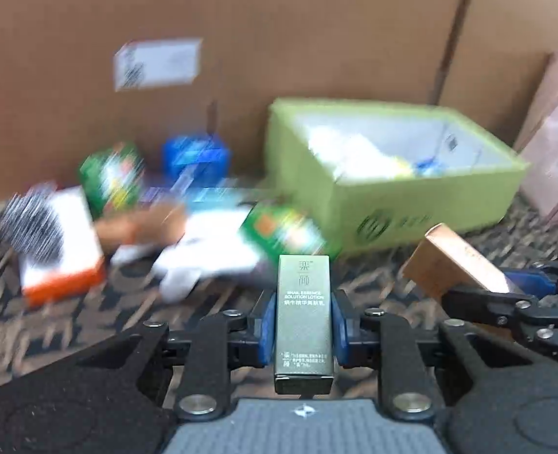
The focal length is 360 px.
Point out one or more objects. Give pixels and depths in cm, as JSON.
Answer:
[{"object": "cardboard wall", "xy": [221, 25], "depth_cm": 31.0}, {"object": "wiry steel scourer", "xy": [31, 226], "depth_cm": 22.6}, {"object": "lime-green box", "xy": [406, 201], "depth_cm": 31.3}, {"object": "soft white glove", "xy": [207, 250], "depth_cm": 26.1}, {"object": "slim olive-green metallic carton", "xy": [303, 309], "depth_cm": 13.7}, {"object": "blue box", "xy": [196, 157], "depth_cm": 34.2}]

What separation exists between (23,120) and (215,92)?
0.206m

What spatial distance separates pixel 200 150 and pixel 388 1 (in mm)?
280

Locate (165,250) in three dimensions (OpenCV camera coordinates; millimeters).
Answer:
(-81, 17, 249)

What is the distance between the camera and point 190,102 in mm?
351

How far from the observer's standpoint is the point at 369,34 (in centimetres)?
37.7

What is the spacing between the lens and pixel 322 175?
0.293 metres

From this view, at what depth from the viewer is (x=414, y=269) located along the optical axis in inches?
7.97

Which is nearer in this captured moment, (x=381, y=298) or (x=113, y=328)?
(x=113, y=328)

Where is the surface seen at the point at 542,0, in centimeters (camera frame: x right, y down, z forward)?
(45.2, -39.0, 40.8)

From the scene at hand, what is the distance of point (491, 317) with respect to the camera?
151 mm

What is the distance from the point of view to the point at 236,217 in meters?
0.308

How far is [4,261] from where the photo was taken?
0.254 meters

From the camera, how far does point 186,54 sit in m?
0.316

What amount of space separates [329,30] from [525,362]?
1.252 ft

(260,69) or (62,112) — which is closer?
(62,112)

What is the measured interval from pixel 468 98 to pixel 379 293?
0.393 m

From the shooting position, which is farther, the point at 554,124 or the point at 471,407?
the point at 554,124
